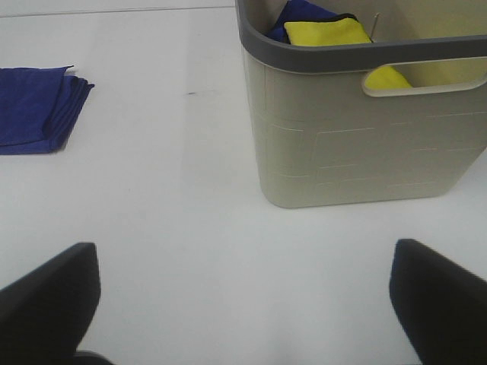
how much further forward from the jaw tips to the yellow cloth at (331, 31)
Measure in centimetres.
42.1
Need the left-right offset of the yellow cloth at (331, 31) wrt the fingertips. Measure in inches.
4.8 right
